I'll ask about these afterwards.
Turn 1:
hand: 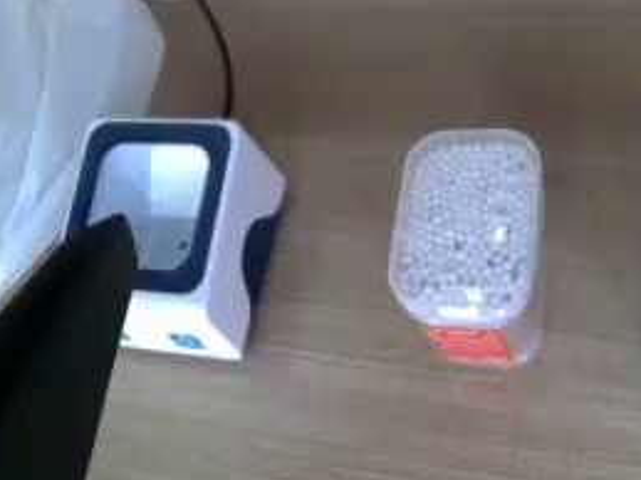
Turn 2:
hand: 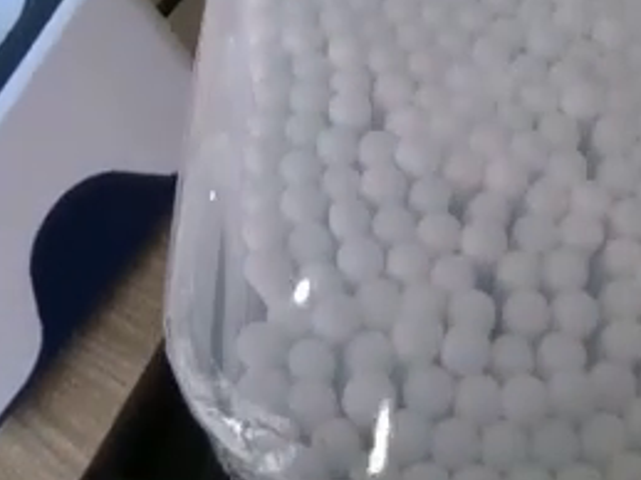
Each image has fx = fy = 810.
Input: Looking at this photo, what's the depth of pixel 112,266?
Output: 22.0 centimetres
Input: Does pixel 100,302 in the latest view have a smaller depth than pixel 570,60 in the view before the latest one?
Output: yes
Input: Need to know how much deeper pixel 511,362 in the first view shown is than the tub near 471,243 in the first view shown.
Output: 5.4 centimetres
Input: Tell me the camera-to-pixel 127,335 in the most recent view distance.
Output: 21.8 centimetres
